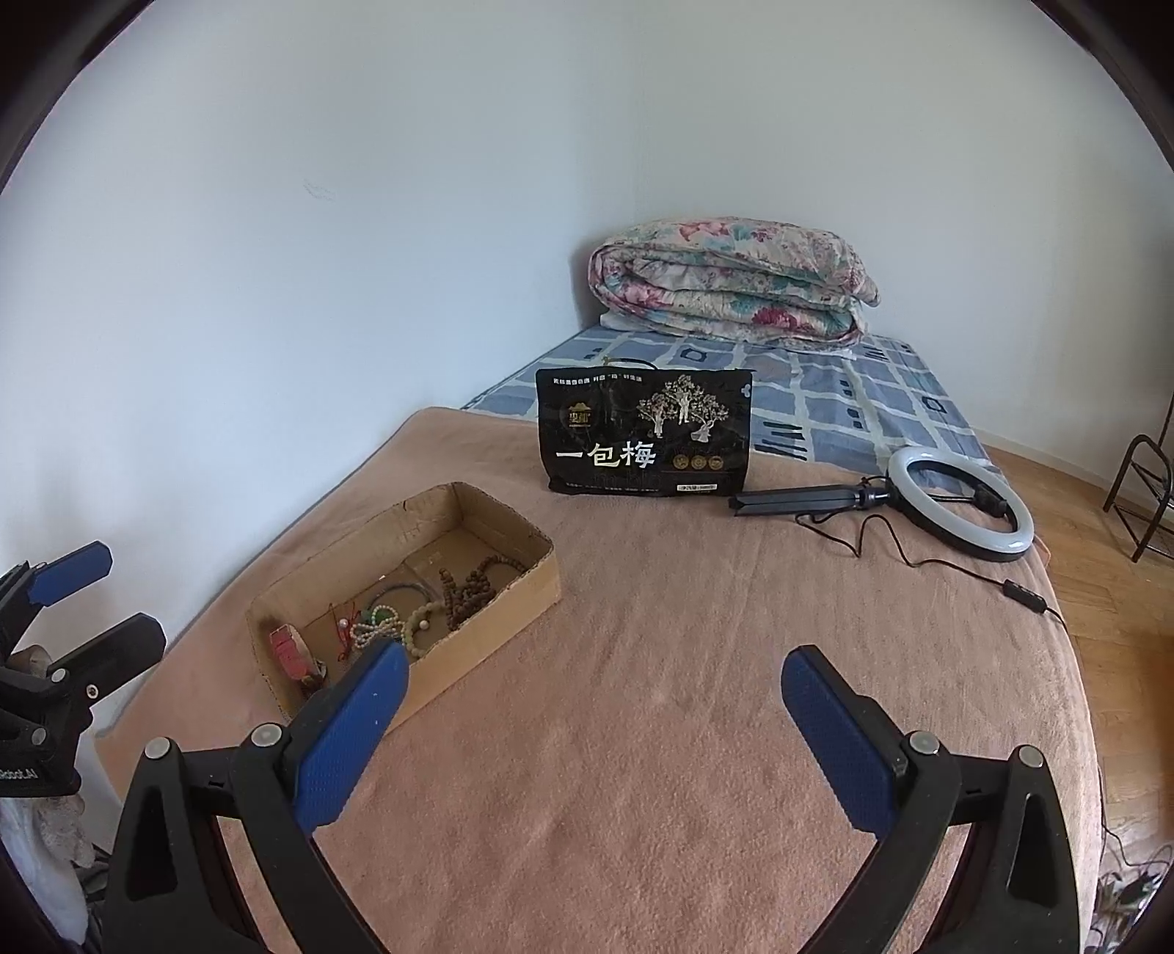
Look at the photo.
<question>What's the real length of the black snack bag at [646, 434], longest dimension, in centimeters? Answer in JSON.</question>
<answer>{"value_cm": 23.6}</answer>
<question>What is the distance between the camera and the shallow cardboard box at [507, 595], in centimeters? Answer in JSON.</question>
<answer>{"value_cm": 33.4}</answer>
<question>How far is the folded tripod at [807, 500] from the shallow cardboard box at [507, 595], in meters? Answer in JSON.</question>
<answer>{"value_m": 0.345}</answer>
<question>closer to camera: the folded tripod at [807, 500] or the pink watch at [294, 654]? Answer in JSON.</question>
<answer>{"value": "pink watch"}</answer>
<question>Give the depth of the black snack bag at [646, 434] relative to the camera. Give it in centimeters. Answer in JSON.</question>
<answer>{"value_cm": 49.3}</answer>
